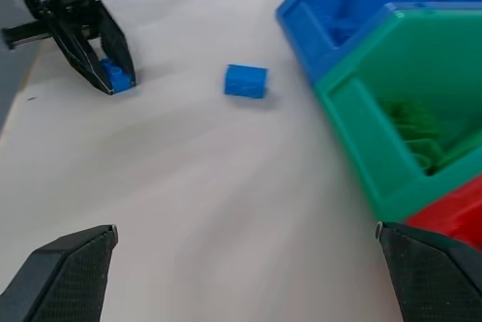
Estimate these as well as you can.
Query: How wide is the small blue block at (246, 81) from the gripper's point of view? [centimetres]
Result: 3.0
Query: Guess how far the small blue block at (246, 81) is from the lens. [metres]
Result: 0.288
